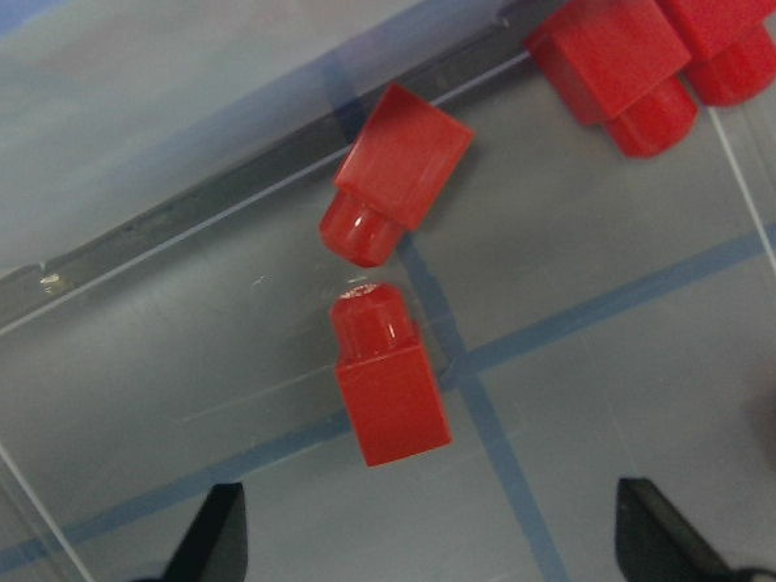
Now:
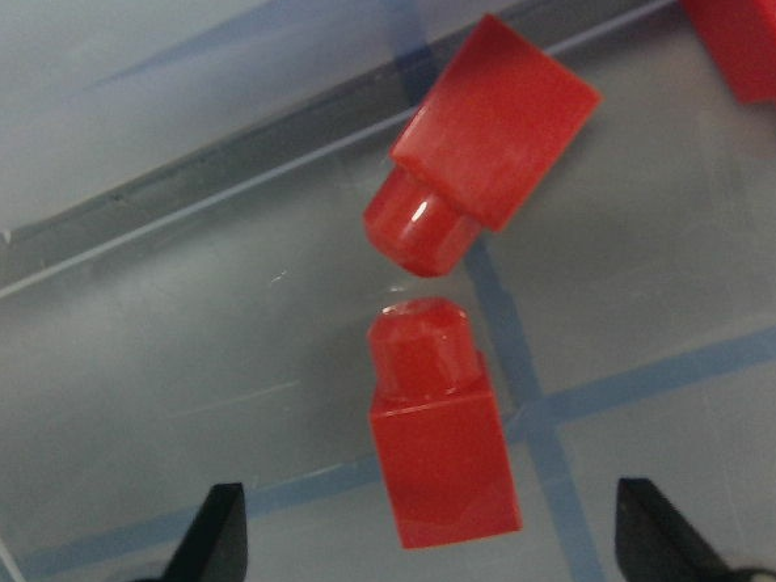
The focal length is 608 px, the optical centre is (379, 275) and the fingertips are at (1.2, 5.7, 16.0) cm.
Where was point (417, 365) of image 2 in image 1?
[366, 330]
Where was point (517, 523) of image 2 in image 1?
[447, 437]
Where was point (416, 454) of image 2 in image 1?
[371, 395]
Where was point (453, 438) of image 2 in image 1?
[396, 380]
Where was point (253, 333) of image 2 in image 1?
[244, 323]
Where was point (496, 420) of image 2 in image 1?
[425, 363]
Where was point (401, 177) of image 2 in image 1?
[343, 197]
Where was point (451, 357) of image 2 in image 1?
[391, 322]
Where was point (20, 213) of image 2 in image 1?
[52, 248]
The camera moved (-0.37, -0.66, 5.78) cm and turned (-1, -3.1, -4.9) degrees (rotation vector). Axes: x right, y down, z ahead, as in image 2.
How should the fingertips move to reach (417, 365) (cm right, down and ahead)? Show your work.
Same point in image 1: (366, 330)
Lens distortion: small
Corrected for the turn = (366, 330) rotated by (1, 3.1, 4.9) degrees = (395, 319)
Parallax in y = 319 − 365 = -46 px
Pixels from centre = 319 − 275 = 44 px
Depth = (focal length × move down − pixels from centre × move ahead) ÷ parallax = (608 × (-0.66) − 44 × 5.78) ÷ (-46) = (-401.28 − 254.32) ÷ (-46) = -655.6 ÷ (-46) = 14.3 cm
Right of the camera = (x − centre x) × depth ÷ focal length = (417 − 379) × 14.3 ÷ 608 = 0.9 cm
Down from the camera = (y − centre y) × depth ÷ focal length = (365 − 275) × 14.3 ÷ 608 = 2.1 cm
From the fingertips = (right, down, depth) − fingertips = (0.9, 2.1, 14.3) − (1.2, 5.7, 16.0) = (-0.3, -3.6, -1.7) cm
Is that point where the fingertips would close? no
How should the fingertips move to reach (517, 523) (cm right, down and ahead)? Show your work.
Same point in image 1: (447, 437)
Lens distortion: small
Corrected for the turn = (447, 437) rotated by (1, 3.1, 4.9) degrees = (466, 433)
Parallax in y = 433 − 523 = -90 px
Pixels from centre = 433 − 275 = 158 px
Depth = (focal length × move down − pixels from centre × move ahead) ÷ parallax = (608 × (-0.66) − 158 × 5.78) ÷ (-90) = (-401.28 − 913.24) ÷ (-90) = -1314.52 ÷ (-90) = 14.6 cm
Right of the camera = (x − centre x) × depth ÷ focal length = (517 − 379) × 14.6 ÷ 608 = 3.3 cm
Down from the camera = (y − centre y) × depth ÷ focal length = (523 − 275) × 14.6 ÷ 608 = 6.0 cm
From the fingertips = (right, down, depth) − fingertips = (3.3, 6.0, 14.6) − (1.2, 5.7, 16.0) = (2.1, 0.3, -1.4) cm
Is that point where the fingertips would close? maybe
